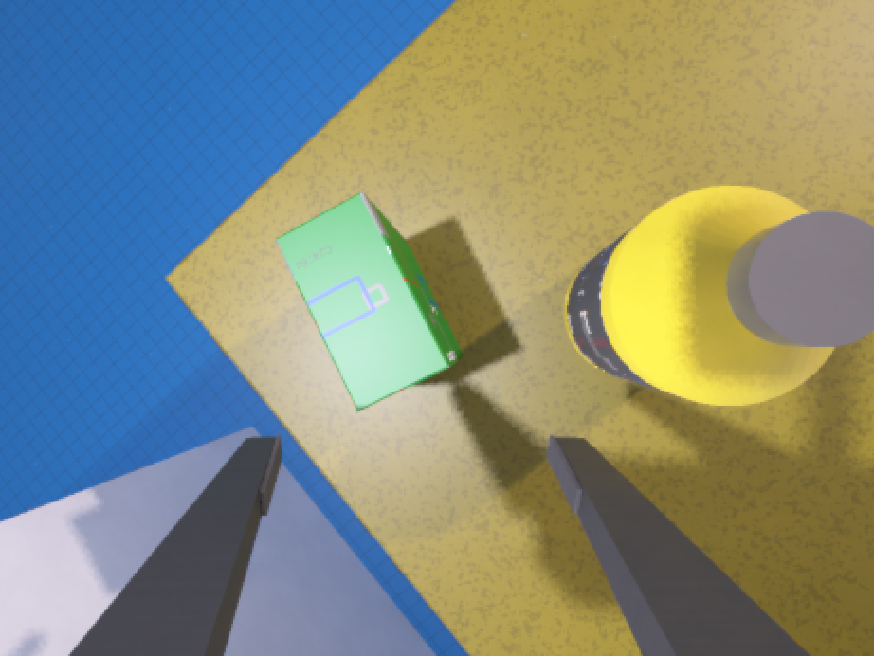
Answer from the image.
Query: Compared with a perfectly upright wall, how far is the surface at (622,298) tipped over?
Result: About 31 degrees
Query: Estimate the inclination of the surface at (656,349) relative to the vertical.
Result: About 31 degrees
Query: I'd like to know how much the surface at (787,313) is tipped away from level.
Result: About 0 degrees
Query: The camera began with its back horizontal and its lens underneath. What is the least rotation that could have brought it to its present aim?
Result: About 5 degrees
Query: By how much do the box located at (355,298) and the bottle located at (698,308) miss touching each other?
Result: About 6 cm
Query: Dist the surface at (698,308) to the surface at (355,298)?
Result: About 11 cm
